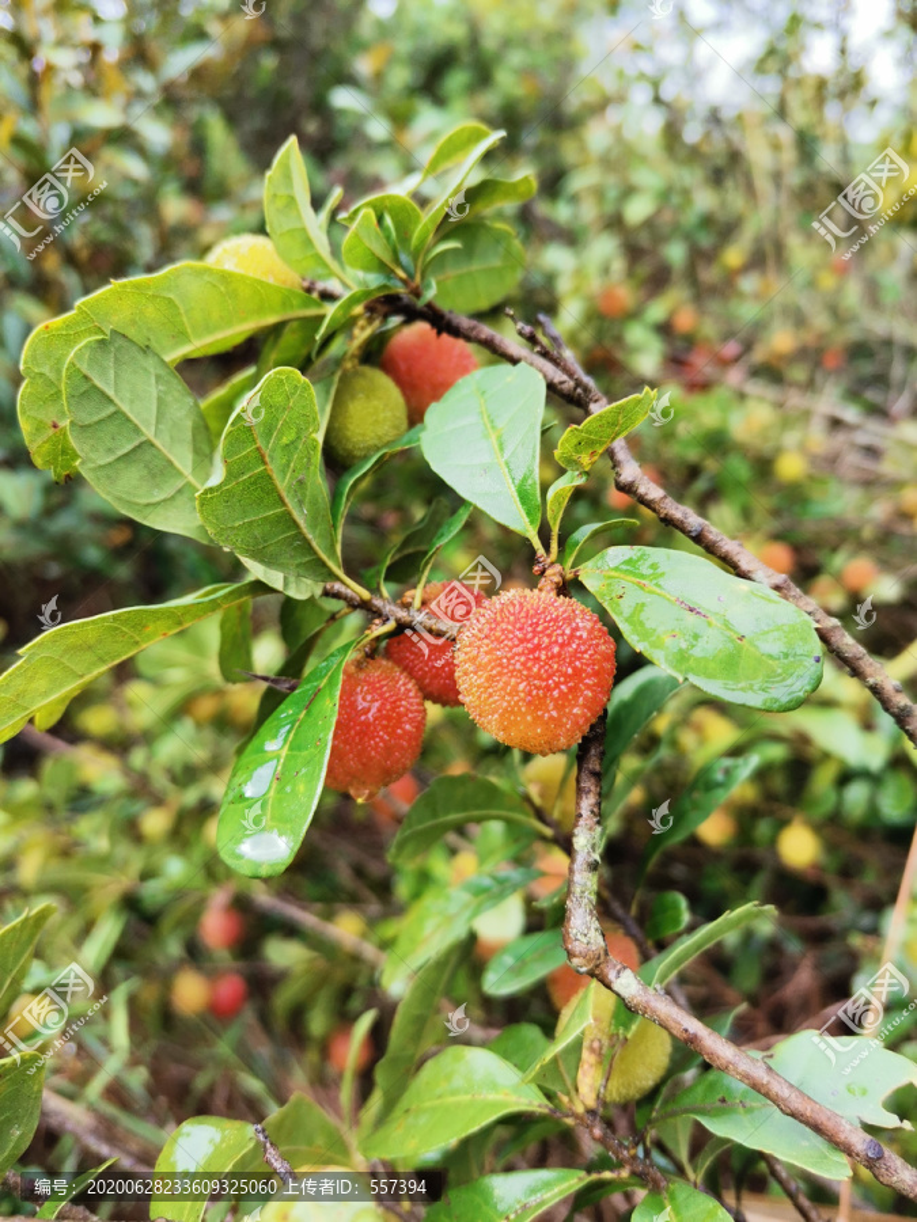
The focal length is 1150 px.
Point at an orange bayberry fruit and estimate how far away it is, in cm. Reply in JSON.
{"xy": [534, 670], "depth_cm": 12.8}
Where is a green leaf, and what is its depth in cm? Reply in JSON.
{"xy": [150, 323], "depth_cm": 14.5}
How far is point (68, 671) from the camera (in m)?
0.135
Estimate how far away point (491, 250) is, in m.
0.181
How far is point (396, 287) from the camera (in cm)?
15.7
